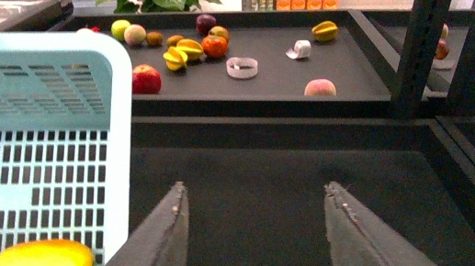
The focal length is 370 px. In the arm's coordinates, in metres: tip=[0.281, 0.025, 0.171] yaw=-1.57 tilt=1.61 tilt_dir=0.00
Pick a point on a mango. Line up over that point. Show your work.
Mango: pixel (46, 265)
Where the gripper would land: below the image
Error right in the image: about -0.203 m
Error up in the image: about 0.183 m
Image right, in the arm's axes = (cos(yaw), sin(yaw)) = (cos(-1.57), sin(-1.57)) = (0.001, -1.000)
Image up, in the arm's axes = (-sin(yaw), cos(yaw)) = (1.000, 0.001)
Move = error right * image right + error up * image up = -0.203 * (0.001, -1.000) + 0.183 * (1.000, 0.001) = (0.183, 0.203) m
Target = tip + move = (0.281, 0.025) + (0.183, 0.203) = (0.464, 0.228) m
Distance to move = sqrt(0.183^2 + 0.203^2) = 0.273 m
Lined up before the move (within 0.02 m)? 0.273 >= 0.02, so no
